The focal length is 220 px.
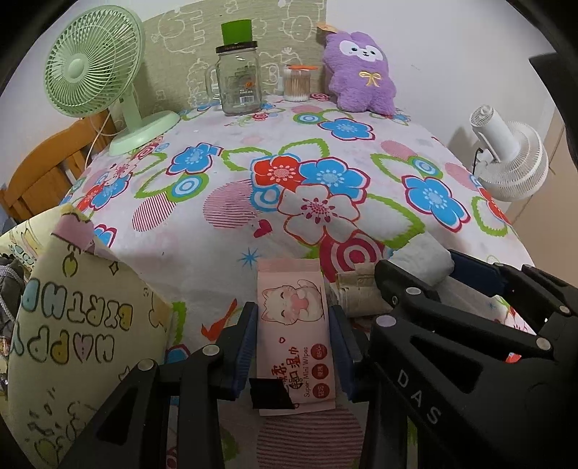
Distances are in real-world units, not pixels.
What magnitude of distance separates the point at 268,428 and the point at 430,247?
14.8 centimetres

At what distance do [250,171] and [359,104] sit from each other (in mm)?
269

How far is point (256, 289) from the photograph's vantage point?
0.140 meters

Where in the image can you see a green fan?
(98,72)

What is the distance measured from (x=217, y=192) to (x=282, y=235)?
0.086m

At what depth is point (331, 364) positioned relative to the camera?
0.104m

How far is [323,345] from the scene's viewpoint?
0.355 feet

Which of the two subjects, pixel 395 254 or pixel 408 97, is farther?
pixel 408 97

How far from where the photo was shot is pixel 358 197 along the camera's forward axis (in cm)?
19.0

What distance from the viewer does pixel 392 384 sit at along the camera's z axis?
5.4cm

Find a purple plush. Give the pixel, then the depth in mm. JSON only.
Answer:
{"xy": [359, 72], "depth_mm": 292}

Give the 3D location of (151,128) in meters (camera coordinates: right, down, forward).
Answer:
(-0.266, -0.236, 0.313)

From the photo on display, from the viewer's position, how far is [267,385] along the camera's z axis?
0.098 m

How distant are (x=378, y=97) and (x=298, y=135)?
0.204 metres

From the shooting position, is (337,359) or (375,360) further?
(337,359)

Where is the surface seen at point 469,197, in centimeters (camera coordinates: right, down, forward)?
(21.3, -6.6, 19.8)

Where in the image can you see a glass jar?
(238, 83)

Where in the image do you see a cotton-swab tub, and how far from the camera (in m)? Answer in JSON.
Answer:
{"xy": [298, 83], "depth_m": 0.348}

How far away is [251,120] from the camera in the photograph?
0.315 metres

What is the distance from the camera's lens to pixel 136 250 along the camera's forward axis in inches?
6.39

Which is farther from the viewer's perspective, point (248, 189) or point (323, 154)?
point (323, 154)
